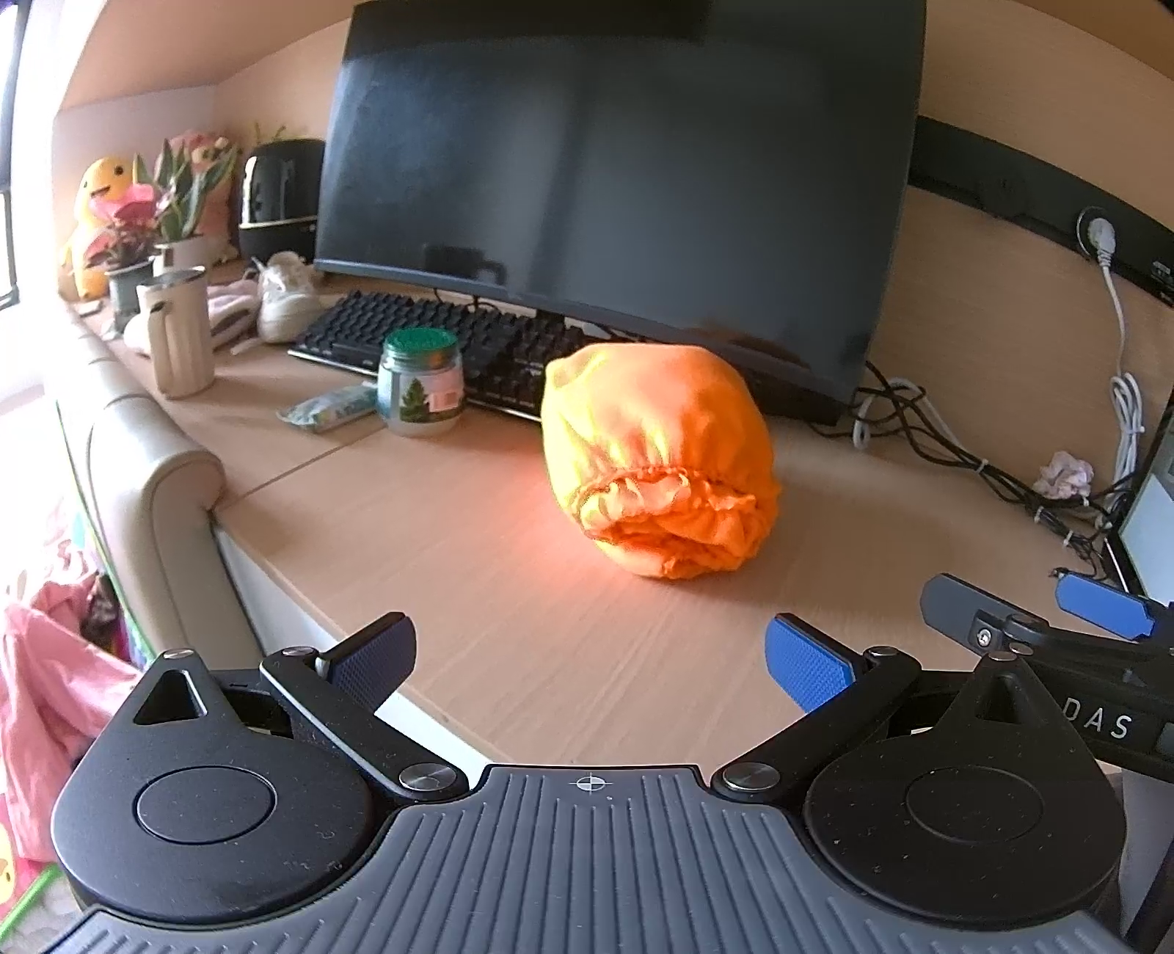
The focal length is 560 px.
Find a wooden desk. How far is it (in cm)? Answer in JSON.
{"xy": [513, 587], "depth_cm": 34.2}
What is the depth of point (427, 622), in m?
0.310
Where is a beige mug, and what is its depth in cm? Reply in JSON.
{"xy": [179, 330], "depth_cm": 46.2}
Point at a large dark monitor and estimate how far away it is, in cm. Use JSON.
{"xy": [624, 183], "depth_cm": 45.3}
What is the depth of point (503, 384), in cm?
52.0
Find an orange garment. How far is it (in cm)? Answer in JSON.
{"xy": [657, 459], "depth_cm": 33.1}
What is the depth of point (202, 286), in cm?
47.8
